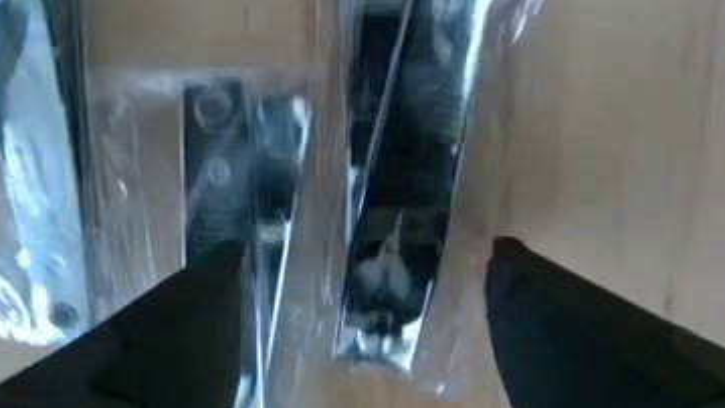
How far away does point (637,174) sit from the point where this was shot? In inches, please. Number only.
4.5

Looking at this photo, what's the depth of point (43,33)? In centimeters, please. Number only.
9.8

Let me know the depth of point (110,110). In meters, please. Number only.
0.112

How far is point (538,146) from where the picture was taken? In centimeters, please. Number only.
11.3

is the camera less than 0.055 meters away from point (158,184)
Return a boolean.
false

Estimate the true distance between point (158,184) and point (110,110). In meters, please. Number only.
0.016

